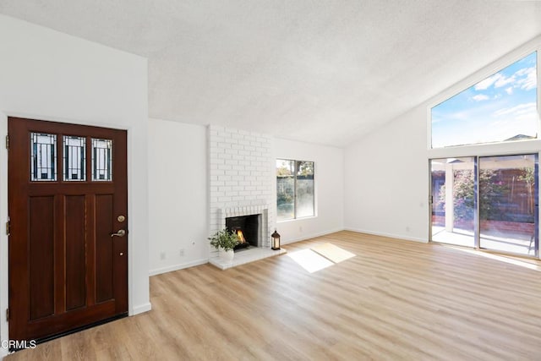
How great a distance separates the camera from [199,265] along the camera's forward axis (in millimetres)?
4312

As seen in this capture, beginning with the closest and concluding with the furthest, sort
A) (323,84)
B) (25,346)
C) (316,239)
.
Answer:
(25,346), (323,84), (316,239)

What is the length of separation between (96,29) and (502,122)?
22.6 feet

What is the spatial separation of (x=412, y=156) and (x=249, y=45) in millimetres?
5079

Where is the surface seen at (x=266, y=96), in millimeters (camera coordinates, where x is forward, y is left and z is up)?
(4086, 63, 1378)

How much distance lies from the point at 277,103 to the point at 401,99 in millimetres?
2949

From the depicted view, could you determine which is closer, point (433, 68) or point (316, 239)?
point (433, 68)

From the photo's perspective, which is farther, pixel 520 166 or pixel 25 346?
pixel 520 166

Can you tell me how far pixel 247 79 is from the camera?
3.55 m

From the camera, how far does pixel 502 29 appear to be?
150 inches

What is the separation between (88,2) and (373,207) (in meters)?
6.90

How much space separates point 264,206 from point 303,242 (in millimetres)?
1524

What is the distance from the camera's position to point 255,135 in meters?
5.19

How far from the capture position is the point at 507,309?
2789 mm

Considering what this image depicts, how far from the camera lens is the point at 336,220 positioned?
731 cm

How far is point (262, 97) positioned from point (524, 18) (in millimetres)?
4109

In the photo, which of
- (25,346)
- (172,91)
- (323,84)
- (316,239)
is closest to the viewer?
(25,346)

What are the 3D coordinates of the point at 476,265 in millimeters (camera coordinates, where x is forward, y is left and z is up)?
(4277, -3549, -1472)

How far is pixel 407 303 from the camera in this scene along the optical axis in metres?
2.96

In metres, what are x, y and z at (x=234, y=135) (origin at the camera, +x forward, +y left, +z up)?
(4.81, 0.70, 0.87)

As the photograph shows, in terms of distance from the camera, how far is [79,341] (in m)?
2.25

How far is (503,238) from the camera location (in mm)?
4984

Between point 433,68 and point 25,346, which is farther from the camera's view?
point 433,68
